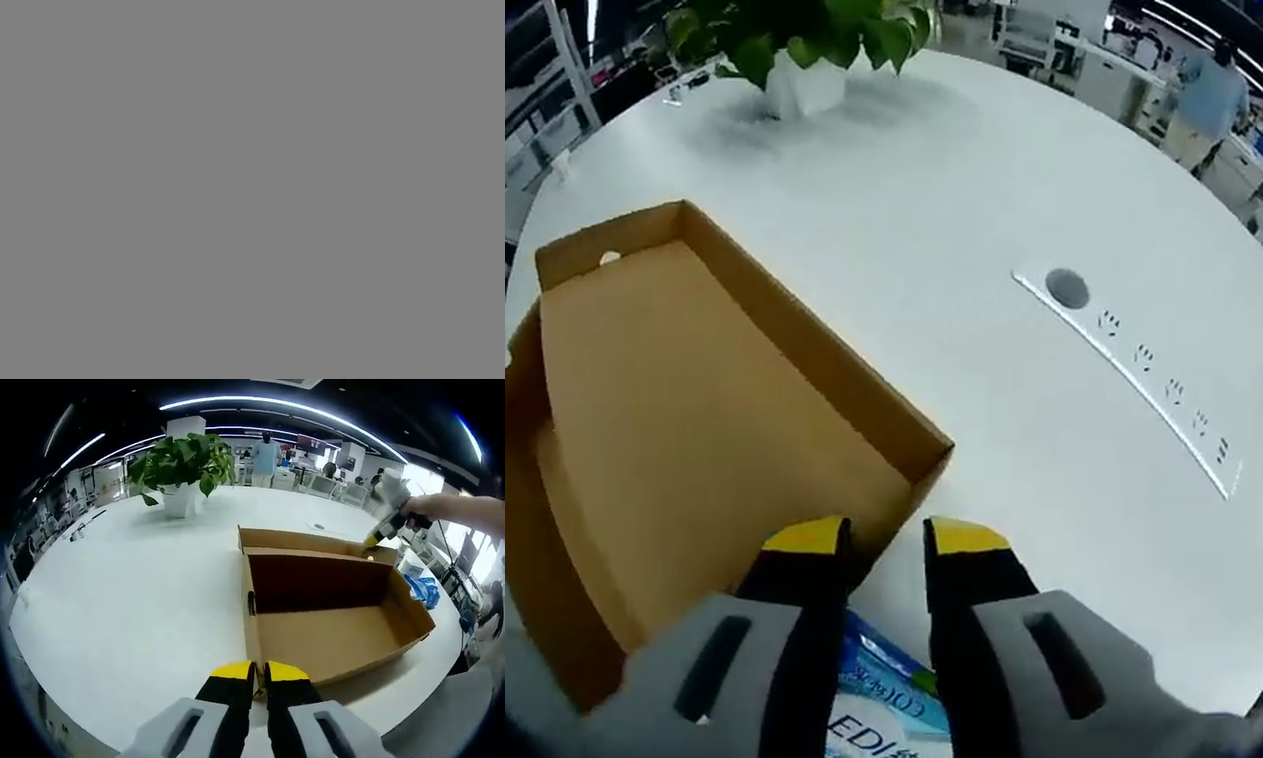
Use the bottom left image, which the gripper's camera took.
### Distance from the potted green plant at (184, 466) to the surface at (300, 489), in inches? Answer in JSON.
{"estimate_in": 96.7}

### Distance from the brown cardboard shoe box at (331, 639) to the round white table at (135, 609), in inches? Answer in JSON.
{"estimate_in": 12.4}

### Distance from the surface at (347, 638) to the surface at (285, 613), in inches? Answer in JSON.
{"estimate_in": 4.1}

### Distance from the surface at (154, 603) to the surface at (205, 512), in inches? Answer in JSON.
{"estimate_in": 16.2}

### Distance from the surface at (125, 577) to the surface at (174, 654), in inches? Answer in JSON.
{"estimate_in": 8.6}

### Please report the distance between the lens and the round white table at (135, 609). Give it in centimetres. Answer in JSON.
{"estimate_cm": 22.2}

